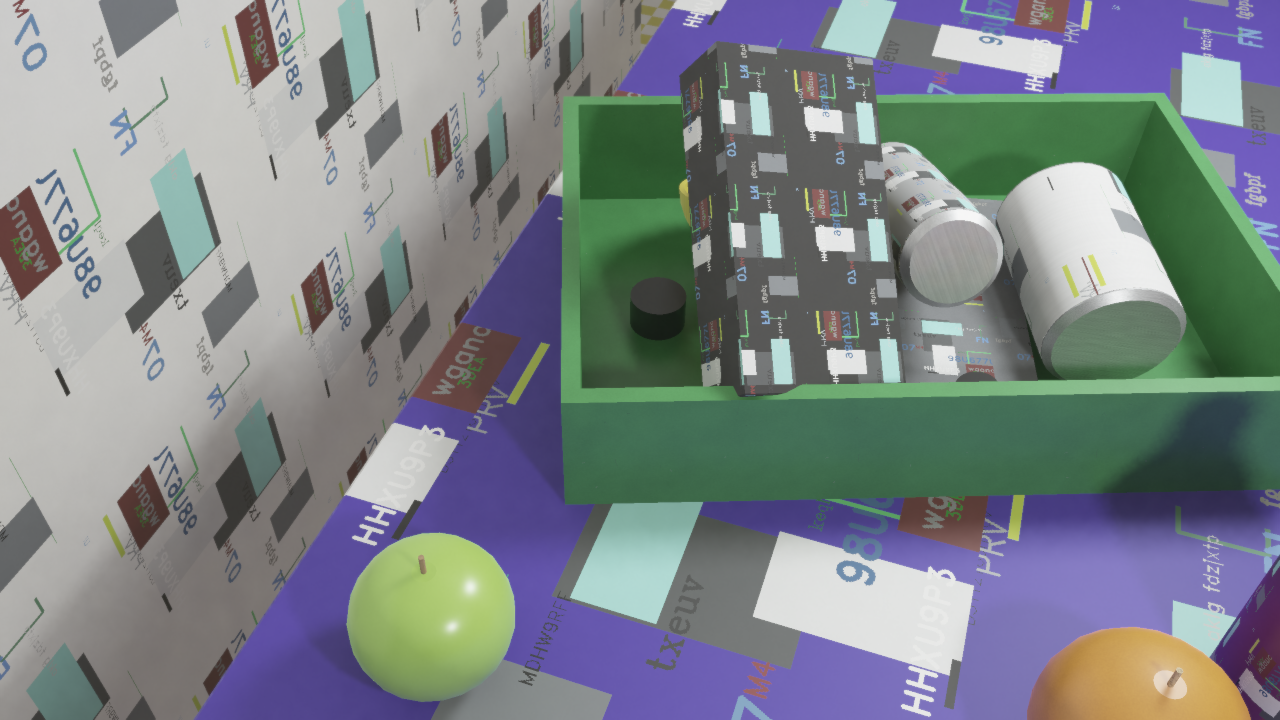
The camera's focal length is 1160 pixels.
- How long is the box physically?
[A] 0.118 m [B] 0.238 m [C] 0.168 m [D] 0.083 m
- C
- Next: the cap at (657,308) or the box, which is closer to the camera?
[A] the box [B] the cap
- A
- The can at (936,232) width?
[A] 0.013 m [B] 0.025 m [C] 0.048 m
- C
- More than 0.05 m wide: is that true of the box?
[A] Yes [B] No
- A
